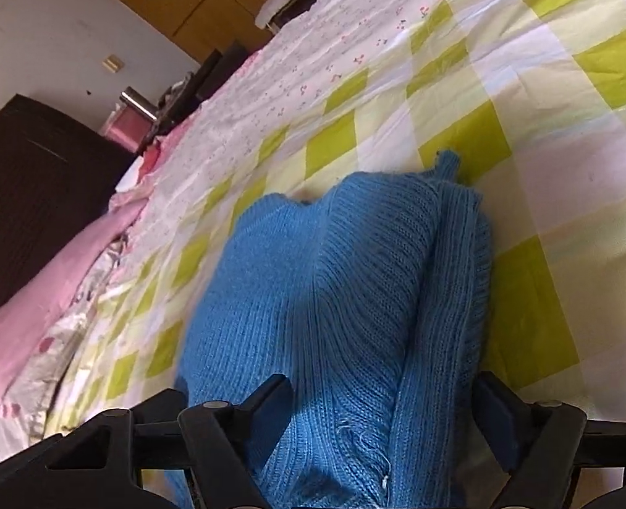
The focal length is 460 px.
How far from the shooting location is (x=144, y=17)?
2158 millimetres

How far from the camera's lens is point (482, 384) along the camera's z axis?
110 mm

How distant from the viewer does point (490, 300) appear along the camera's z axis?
0.170 metres

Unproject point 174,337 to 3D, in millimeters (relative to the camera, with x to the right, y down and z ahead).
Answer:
(-135, 78, 428)

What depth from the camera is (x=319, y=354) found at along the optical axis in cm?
14.5

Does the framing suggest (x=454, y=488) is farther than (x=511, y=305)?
No

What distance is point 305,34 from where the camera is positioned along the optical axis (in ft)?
2.682

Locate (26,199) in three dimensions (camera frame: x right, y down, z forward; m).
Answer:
(-0.936, -0.182, 1.283)

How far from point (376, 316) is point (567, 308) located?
0.228 feet

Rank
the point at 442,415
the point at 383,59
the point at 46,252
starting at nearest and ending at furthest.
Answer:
the point at 442,415 < the point at 383,59 < the point at 46,252

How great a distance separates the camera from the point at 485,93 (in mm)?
243

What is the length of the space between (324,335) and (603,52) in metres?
0.205

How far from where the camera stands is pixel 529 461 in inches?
2.60

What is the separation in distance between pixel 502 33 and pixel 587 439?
278mm

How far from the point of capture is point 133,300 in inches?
25.90

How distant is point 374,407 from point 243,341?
2.58 inches

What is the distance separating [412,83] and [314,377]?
0.261 m

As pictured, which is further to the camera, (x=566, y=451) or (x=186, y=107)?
(x=186, y=107)

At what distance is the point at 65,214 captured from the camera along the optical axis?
53.37 inches

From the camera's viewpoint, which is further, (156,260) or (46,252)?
(46,252)

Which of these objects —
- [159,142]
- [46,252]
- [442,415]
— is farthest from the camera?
[159,142]

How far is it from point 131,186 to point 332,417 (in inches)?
56.64

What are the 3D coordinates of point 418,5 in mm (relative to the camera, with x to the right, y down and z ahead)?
(108, -281, 454)
